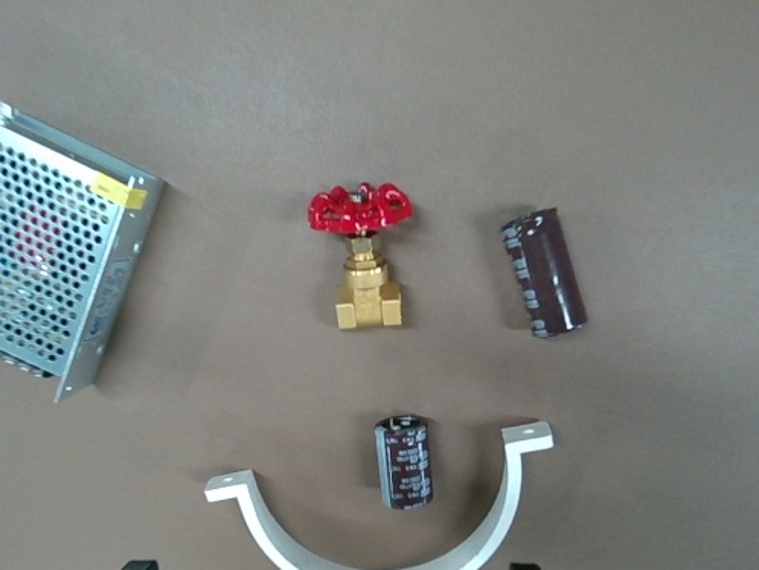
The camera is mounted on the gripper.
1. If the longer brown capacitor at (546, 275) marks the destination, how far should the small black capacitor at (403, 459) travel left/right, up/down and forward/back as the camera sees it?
Right 0.071 m, up 0.097 m and back 0.027 m
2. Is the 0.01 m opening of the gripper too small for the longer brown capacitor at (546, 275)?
Yes
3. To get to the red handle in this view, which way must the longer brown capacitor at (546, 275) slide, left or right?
Left
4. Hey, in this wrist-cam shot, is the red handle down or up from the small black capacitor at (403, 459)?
Up
